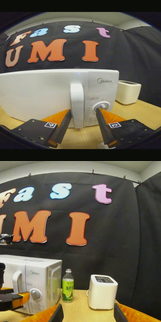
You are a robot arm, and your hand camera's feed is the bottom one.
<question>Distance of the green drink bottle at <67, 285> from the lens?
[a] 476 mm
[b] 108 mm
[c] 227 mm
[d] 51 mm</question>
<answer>a</answer>
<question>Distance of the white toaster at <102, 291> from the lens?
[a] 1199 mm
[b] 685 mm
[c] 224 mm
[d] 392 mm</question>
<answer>d</answer>
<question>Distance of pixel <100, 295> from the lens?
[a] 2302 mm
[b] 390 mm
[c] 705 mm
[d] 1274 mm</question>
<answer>b</answer>
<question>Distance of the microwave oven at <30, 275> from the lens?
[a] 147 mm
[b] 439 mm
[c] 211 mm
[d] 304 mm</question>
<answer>d</answer>
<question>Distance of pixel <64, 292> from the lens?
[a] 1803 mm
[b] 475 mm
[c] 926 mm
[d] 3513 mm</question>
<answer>b</answer>
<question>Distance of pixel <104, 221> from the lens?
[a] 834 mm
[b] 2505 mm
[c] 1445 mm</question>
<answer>a</answer>
